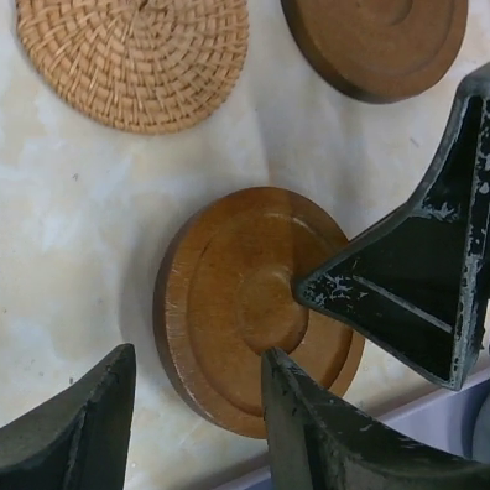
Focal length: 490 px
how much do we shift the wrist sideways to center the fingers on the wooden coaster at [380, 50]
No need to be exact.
9 centimetres right
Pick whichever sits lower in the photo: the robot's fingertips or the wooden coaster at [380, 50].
the robot's fingertips
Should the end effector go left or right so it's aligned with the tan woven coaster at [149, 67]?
left
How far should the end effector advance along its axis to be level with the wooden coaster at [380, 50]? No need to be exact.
16 centimetres
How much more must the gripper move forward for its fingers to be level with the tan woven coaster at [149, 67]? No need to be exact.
12 centimetres
